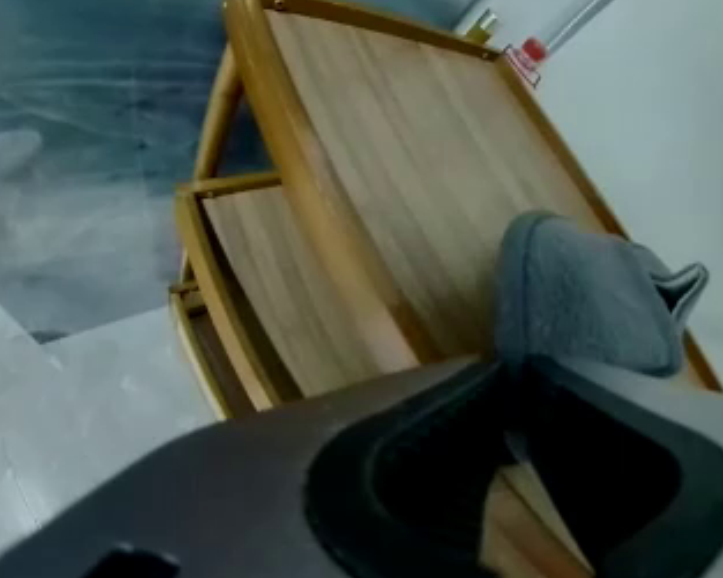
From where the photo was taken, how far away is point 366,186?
174 mm

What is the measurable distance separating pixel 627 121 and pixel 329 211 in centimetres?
44.5

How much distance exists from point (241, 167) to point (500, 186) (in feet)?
0.95

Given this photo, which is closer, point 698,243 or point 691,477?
point 691,477

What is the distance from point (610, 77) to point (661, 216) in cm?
21.7

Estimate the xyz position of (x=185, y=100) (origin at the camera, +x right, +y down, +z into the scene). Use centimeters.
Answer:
(-16.5, -14.9, 28.8)

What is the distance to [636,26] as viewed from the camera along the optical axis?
263mm

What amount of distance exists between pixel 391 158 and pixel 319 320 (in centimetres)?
23.0

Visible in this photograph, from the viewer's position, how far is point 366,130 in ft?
0.61

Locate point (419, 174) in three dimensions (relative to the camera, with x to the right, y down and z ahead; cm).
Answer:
(3.1, -6.6, 19.7)

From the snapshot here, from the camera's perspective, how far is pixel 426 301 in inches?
6.52

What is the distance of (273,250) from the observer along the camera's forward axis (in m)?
0.39

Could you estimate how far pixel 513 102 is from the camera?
301 mm

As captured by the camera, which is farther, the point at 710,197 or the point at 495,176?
the point at 710,197

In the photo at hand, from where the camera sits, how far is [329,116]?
0.18 metres

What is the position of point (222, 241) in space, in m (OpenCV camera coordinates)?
(-0.137, -0.041, 0.363)

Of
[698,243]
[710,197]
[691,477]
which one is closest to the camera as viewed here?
[691,477]

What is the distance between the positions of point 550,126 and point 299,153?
295 mm

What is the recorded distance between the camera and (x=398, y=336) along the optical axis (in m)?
0.14

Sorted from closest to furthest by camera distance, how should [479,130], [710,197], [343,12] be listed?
[343,12], [479,130], [710,197]

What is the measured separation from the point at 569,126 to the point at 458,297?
39.9cm

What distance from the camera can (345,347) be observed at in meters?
0.39
